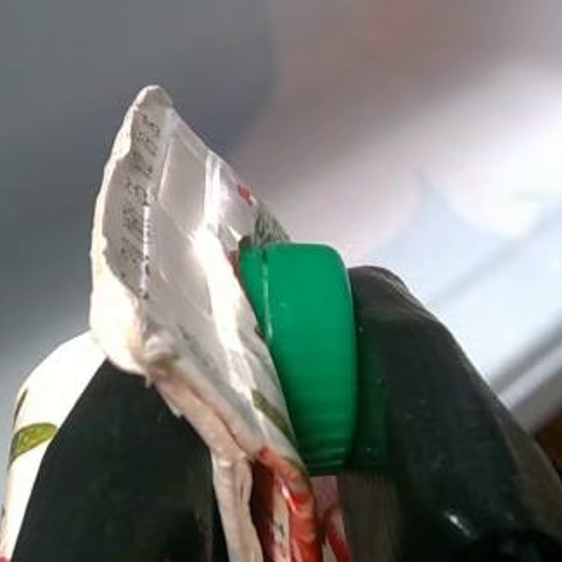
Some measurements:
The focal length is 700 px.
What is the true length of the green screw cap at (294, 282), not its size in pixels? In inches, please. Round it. Approx. 1 inch.
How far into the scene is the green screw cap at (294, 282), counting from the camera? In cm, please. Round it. Approx. 8 centimeters.
